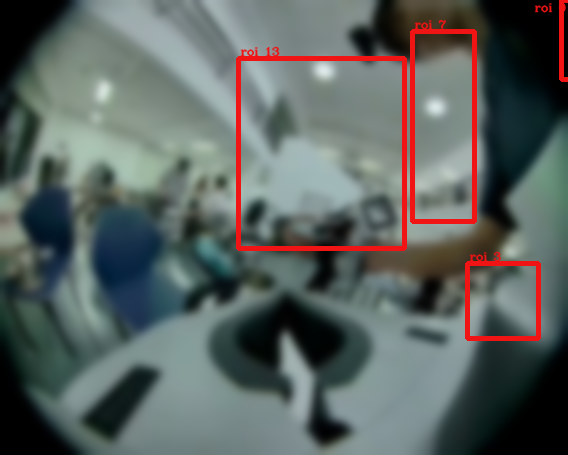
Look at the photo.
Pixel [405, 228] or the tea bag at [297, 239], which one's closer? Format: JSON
{"answer": "tea bag at [297, 239]"}
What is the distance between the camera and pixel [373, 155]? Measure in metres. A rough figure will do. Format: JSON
{"answer_m": 6.7}
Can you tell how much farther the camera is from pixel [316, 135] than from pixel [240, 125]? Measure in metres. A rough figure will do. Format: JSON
{"answer_m": 4.5}
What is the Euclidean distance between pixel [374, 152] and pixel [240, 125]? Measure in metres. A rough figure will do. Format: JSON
{"answer_m": 7.6}
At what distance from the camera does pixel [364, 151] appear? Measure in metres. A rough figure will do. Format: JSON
{"answer_m": 6.8}
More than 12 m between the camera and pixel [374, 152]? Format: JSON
{"answer": false}
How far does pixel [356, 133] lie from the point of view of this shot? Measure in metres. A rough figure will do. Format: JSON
{"answer_m": 5.8}
